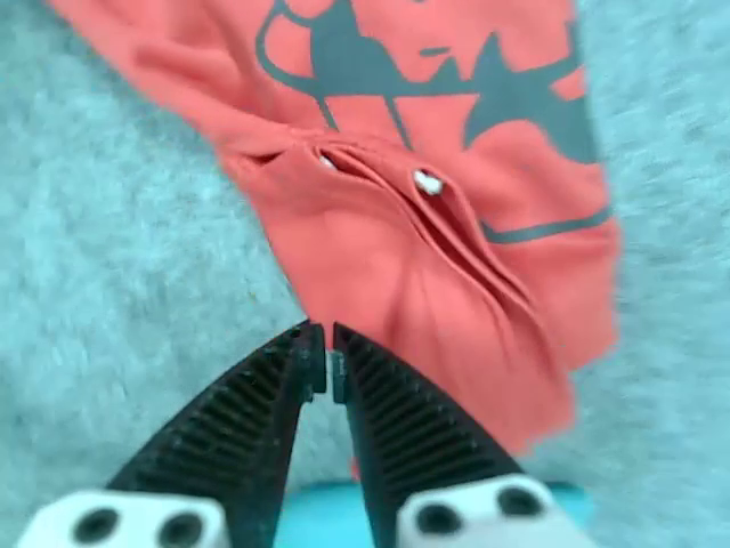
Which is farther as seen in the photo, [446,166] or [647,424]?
[647,424]

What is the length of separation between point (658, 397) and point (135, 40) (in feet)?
0.770

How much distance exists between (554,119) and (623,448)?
0.152 m

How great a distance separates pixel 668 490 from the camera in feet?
0.788

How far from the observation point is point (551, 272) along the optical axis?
0.175 meters

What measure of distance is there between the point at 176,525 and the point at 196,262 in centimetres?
13.3

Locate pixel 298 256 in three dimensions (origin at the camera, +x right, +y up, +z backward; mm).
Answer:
(-21, 4, -179)

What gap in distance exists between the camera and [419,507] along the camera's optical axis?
75mm

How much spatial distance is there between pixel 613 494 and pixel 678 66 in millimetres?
190

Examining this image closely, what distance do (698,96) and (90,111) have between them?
19.3 centimetres

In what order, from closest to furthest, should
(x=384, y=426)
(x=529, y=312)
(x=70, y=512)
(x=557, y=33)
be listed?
(x=70, y=512)
(x=384, y=426)
(x=557, y=33)
(x=529, y=312)

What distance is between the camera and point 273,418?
0.099 m

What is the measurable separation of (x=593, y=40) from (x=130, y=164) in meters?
0.154

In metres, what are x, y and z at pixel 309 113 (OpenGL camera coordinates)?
(-0.015, 0.048, -0.161)

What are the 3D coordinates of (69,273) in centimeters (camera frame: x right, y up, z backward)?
(-11.2, -0.2, -20.2)

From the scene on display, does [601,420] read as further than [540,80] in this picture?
Yes

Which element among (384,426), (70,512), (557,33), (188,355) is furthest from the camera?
(188,355)

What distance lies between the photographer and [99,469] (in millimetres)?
252

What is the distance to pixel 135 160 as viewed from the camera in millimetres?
178

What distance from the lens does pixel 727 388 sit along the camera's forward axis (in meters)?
0.210

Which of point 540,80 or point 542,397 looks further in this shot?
point 542,397

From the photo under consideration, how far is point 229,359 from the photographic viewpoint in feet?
0.709

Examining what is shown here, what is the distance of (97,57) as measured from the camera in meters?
0.164
